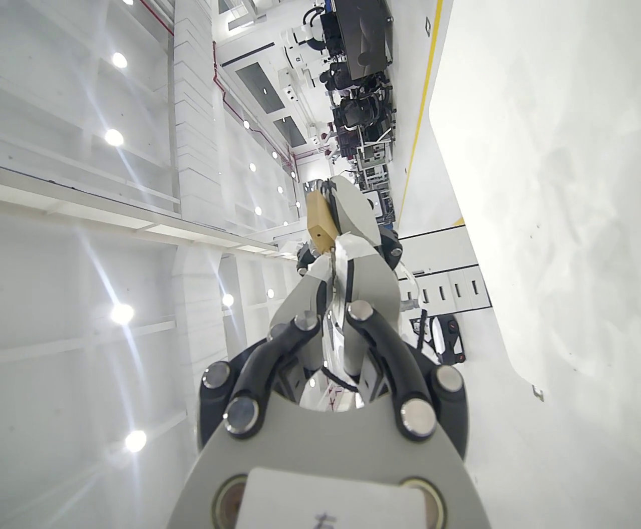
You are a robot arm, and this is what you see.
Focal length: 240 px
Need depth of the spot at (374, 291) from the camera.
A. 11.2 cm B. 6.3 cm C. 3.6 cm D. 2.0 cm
A
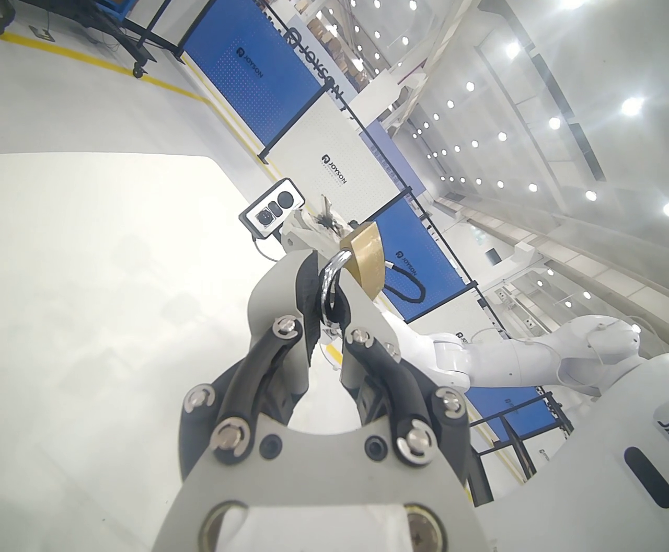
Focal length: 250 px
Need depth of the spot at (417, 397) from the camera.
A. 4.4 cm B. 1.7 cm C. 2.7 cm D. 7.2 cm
D
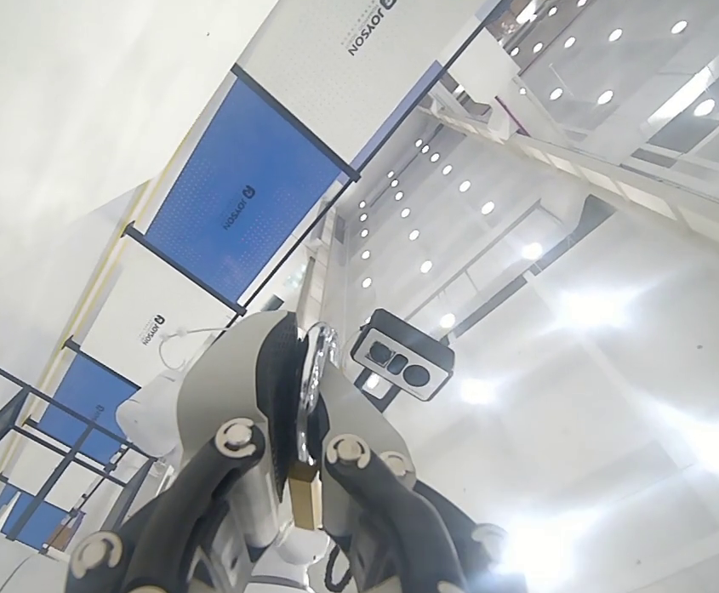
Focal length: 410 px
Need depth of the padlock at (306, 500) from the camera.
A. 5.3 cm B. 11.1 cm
B
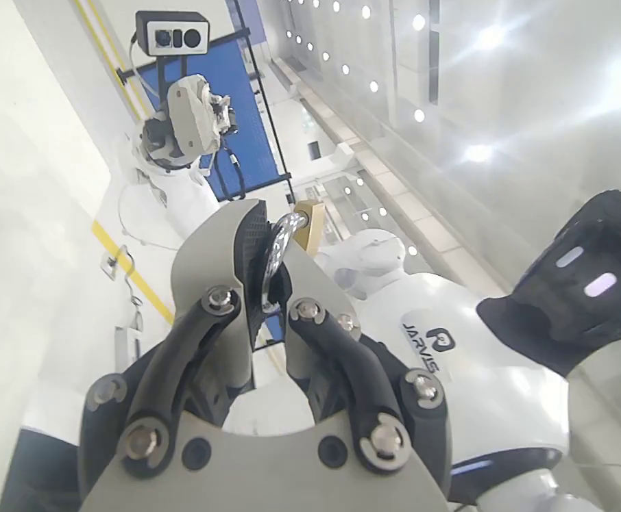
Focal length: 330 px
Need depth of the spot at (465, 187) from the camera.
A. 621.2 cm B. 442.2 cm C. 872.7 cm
A
